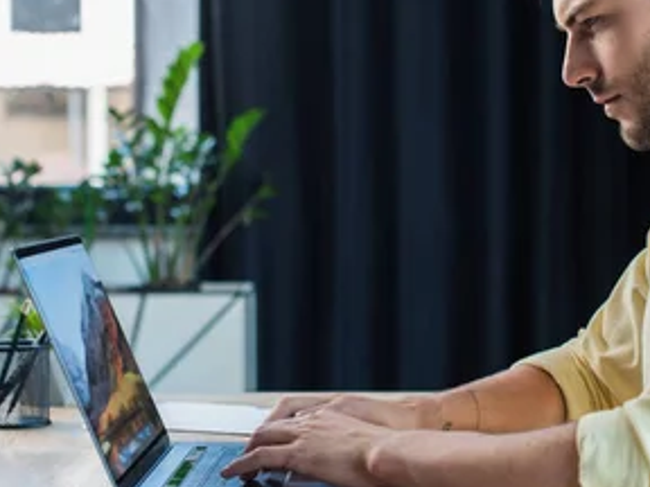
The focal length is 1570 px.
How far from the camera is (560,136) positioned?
3.60 meters

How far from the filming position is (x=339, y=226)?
3611mm

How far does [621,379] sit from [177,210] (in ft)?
6.40

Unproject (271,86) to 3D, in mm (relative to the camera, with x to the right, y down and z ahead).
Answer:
(-122, -361, 3634)

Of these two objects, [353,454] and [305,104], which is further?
[305,104]

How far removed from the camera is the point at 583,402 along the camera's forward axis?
5.70 ft

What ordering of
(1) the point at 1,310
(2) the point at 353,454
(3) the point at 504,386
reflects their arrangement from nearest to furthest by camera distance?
(2) the point at 353,454
(3) the point at 504,386
(1) the point at 1,310

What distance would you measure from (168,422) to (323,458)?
49cm

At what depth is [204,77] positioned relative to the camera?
3.72 meters

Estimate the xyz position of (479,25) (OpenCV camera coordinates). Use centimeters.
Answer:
(36, -50, 360)

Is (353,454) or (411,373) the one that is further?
(411,373)

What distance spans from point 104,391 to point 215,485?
131mm

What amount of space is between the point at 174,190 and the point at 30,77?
56cm

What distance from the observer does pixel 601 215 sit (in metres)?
3.61

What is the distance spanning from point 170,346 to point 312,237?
1.58 ft

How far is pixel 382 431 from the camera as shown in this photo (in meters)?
1.32

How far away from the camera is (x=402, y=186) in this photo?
11.8ft

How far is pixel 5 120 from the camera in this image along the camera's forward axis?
382 cm

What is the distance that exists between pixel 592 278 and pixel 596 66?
2.10 metres

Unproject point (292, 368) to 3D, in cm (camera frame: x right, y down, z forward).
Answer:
(-7, 29, 367)

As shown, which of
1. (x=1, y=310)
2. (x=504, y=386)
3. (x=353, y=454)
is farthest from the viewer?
(x=1, y=310)

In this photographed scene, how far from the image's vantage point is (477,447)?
126 cm

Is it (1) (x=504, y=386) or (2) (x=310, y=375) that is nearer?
(1) (x=504, y=386)
